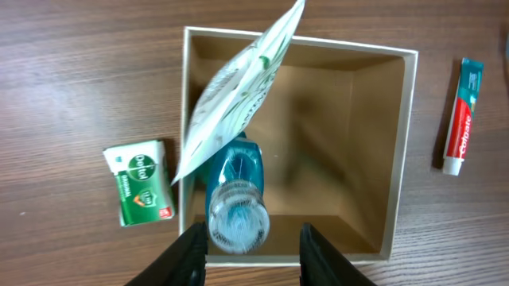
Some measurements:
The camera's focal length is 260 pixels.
Q1. If the hand sits mid-frame, which side of it, right or left, has more room to spare because of the toothpaste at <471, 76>?
A1. left

Q2. Cutting the photo along a vertical line between the toothpaste and the teal mouthwash bottle at <237, 215>, which half, left or right, would the teal mouthwash bottle at <237, 215> end up in?
A2. left

Q3. Which of the toothpaste or the teal mouthwash bottle at <237, 215> has the larger y coordinate if y increases upward in the image?
A3. the toothpaste

Q4. If objects in the photo were listed from top to bottom, which of the teal mouthwash bottle at <237, 215> or the toothpaste would come earlier?
A4. the toothpaste

Q5. Suppose the toothpaste and the teal mouthwash bottle at <237, 215> were shifted, keeping their distances from the camera, so it looked straight through both. Which would be at the back, the teal mouthwash bottle at <237, 215> or the toothpaste?
A5. the toothpaste

